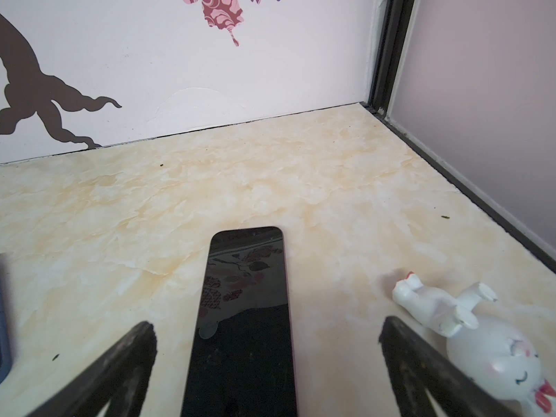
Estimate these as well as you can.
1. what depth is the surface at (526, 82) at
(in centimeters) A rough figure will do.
24
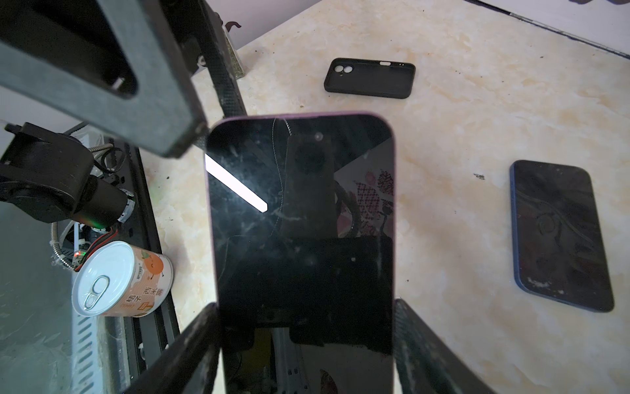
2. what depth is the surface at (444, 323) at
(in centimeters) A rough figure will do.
22
